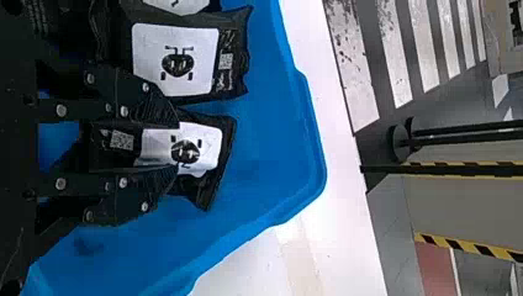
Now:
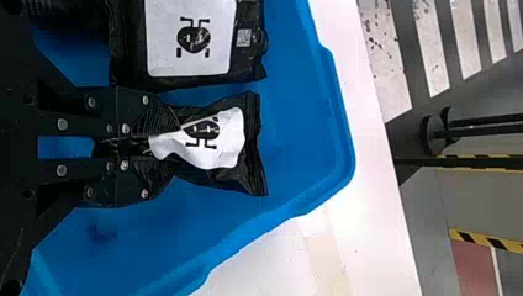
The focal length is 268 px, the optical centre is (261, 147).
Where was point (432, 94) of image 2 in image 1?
[397, 105]
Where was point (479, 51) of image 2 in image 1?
[437, 67]
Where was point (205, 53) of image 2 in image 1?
[188, 76]
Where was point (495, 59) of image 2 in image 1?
[451, 75]
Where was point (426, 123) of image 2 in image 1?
[392, 132]
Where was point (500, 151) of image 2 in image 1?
[456, 159]
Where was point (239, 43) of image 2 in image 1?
[222, 66]
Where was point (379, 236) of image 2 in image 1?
[349, 241]
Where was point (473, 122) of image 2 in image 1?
[432, 132]
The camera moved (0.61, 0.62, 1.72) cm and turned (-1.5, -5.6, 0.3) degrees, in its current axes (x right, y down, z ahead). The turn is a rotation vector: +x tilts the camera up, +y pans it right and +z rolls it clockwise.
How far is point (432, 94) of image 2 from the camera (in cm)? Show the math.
In image 1: (397, 105)
Lens distortion: small
Corrected for the turn = (397, 105) rotated by (1.5, 5.6, -0.3) degrees = (432, 94)
Shift in x = 432 - 432 = 0 px, too small to triangulate
Estimated depth ≈ 217.0 cm
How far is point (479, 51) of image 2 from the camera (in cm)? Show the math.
In image 1: (437, 67)
Lens distortion: small
Corrected for the turn = (437, 67) rotated by (1.5, 5.6, -0.3) degrees = (479, 52)
Shift in y = 52 - 51 = 1 px, too small to triangulate
Estimated depth ≈ 283.4 cm
